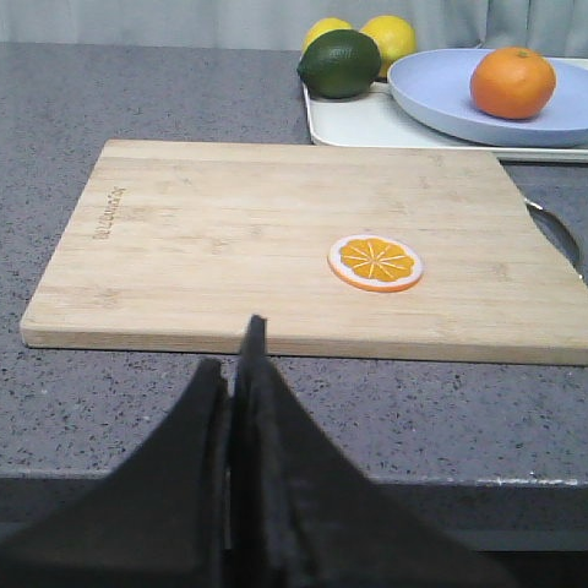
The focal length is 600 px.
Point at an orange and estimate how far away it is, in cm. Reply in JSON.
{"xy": [512, 82], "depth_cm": 55.2}
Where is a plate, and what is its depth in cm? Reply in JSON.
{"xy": [439, 93], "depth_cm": 65.6}
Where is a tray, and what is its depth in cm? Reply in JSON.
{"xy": [339, 124], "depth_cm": 59.6}
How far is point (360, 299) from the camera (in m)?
0.351
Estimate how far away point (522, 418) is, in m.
0.303
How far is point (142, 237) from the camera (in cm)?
40.0
